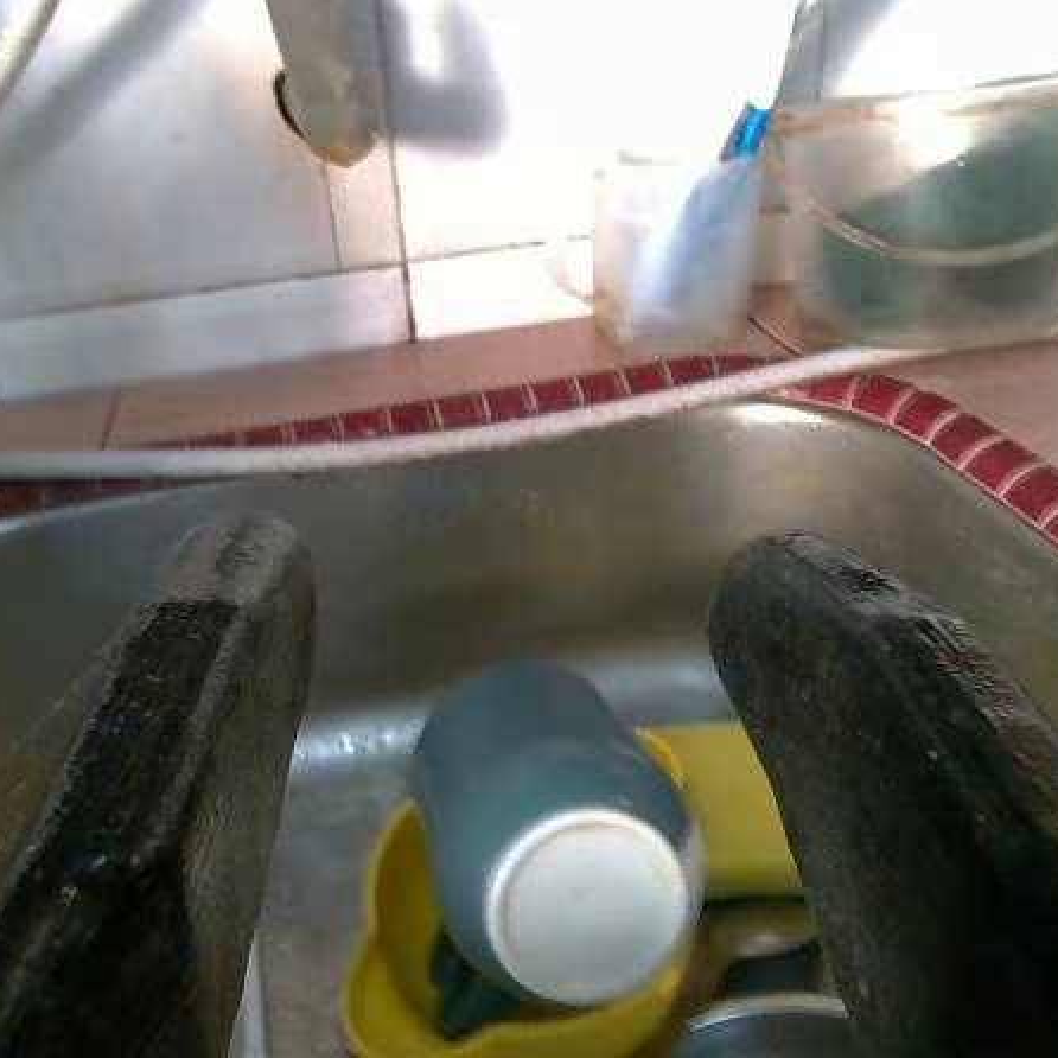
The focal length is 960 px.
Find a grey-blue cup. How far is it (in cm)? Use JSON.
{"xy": [563, 833], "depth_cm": 24.9}
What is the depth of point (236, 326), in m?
0.41
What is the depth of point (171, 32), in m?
0.35
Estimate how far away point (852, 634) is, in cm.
7.7
